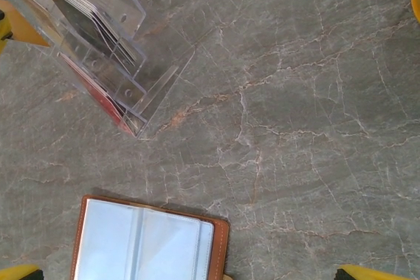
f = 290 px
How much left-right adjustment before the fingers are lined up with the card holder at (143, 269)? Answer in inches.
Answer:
Left by 1.5 inches
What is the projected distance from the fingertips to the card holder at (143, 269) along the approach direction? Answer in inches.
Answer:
4.7 inches
